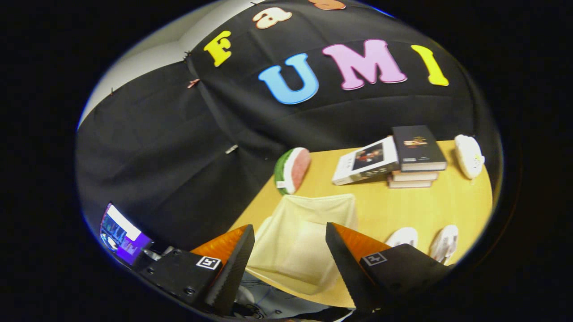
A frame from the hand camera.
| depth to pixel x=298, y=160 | 67.6 cm |
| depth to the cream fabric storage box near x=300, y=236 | 43.0 cm |
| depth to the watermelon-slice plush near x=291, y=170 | 64.0 cm |
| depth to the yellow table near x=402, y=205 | 34.5 cm |
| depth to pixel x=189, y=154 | 86.0 cm |
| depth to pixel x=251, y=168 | 115.5 cm |
